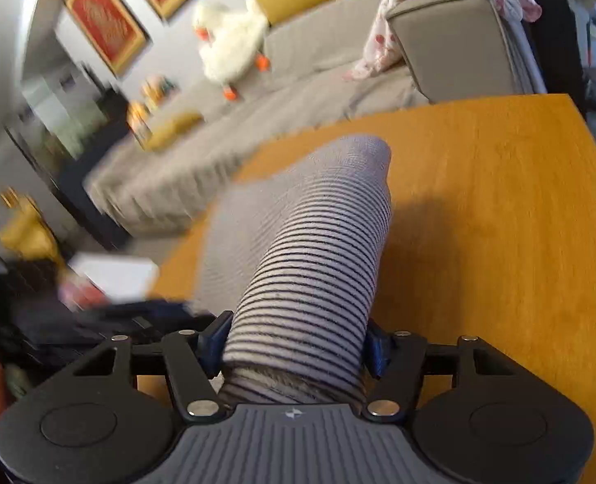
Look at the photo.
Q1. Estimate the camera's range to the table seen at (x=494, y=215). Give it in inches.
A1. 7.9 inches

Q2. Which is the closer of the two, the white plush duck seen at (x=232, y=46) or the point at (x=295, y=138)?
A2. The point at (x=295, y=138)

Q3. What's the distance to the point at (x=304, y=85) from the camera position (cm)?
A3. 103.9 centimetres

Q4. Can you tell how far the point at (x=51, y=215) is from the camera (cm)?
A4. 273.3 centimetres

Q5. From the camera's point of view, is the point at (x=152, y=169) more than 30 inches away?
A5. Yep

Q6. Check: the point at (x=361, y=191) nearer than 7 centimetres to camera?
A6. Nope

